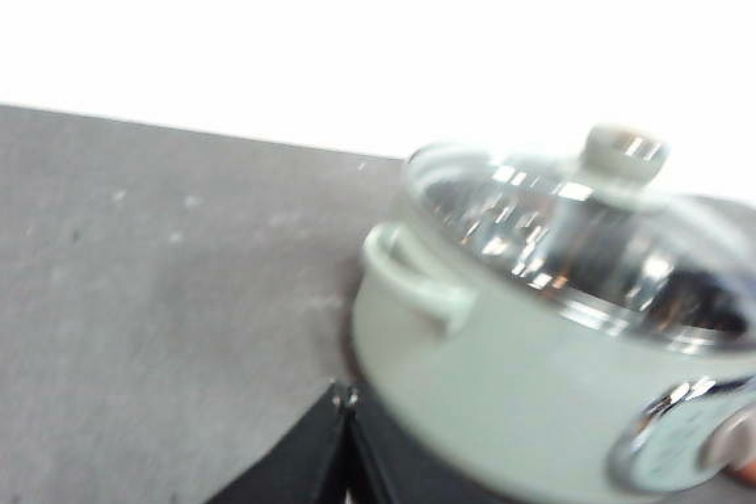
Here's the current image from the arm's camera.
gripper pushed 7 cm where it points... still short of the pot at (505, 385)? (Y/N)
Y

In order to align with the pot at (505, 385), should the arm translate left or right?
Right.

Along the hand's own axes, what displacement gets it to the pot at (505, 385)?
Right: 8.1 cm, down: 8.4 cm, forward: 14.9 cm.

